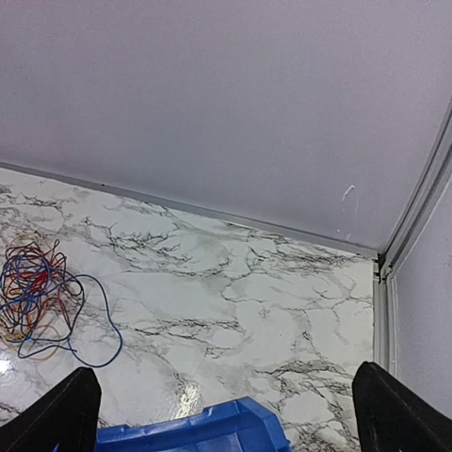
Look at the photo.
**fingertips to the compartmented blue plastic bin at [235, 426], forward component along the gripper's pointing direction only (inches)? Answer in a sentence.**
The remaining forward travel before the fingers are even with the compartmented blue plastic bin at [235, 426] is 3.6in.

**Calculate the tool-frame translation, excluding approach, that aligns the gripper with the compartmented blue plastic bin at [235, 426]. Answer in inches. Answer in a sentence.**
In the end effector's frame, pointing the fingers straight at the compartmented blue plastic bin at [235, 426] calls for a shift of 0.4in to the right and 7.8in down.

